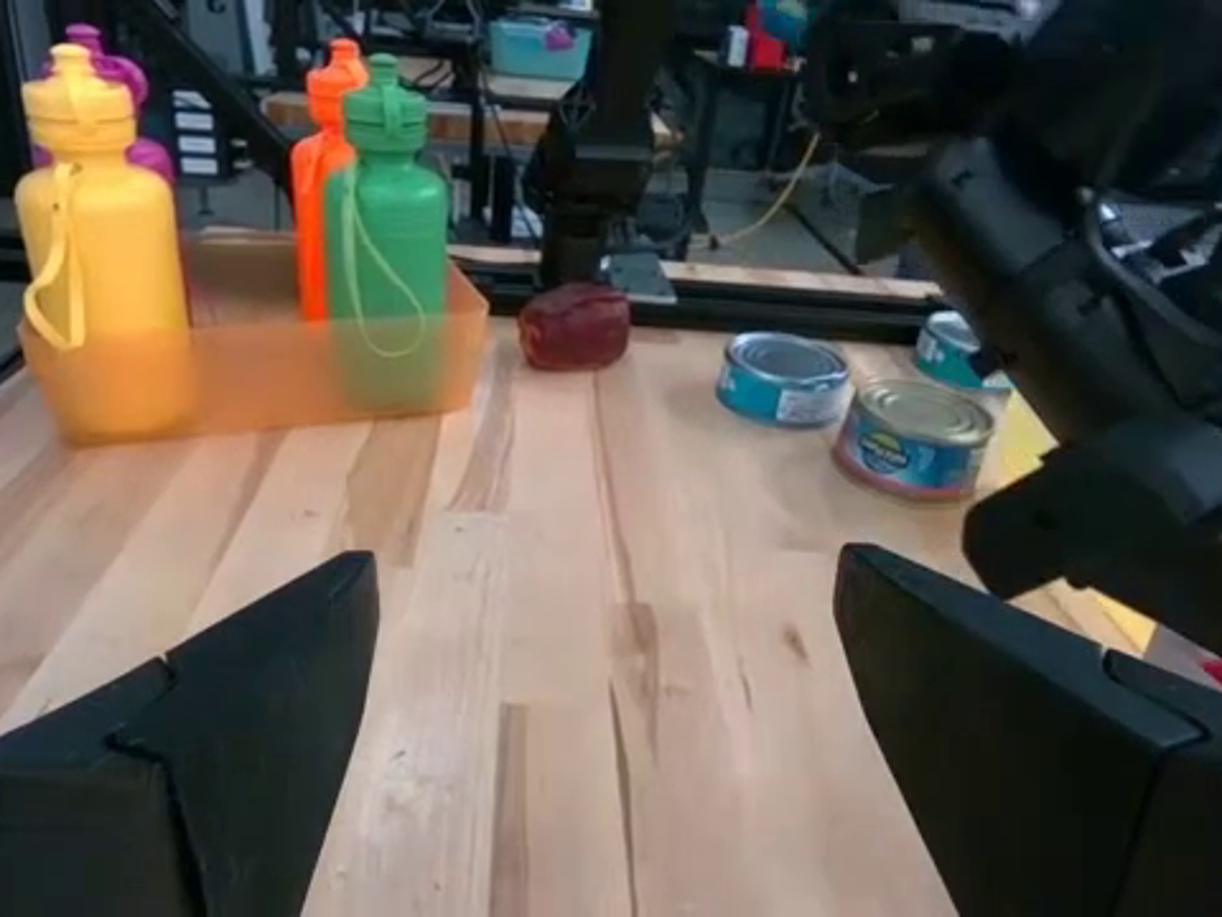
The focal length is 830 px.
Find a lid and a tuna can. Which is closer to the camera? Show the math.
Lid: pixel (385, 110), depth ≈ 45.2 cm
Tuna can: pixel (945, 345), depth ≈ 62.4 cm
Depths: 45.2 < 62.4
Closer to the camera: lid
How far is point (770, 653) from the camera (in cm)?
35.6
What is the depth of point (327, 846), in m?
0.26
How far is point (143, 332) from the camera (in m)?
0.44
